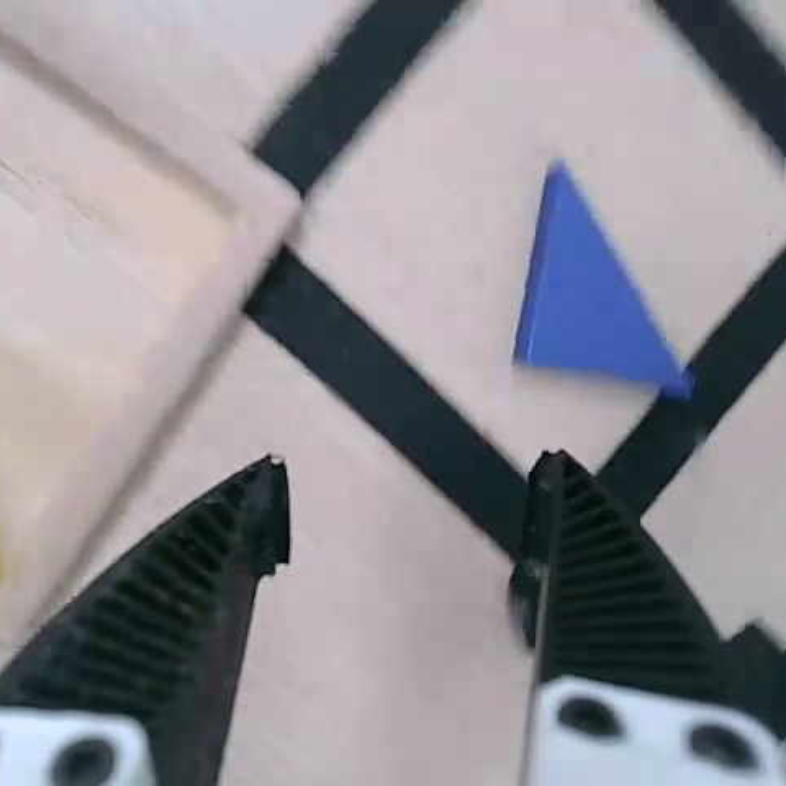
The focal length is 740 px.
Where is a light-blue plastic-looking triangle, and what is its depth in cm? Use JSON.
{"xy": [587, 320], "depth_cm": 18.3}
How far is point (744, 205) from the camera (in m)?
0.196
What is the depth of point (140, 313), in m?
0.176
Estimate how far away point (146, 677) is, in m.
0.084
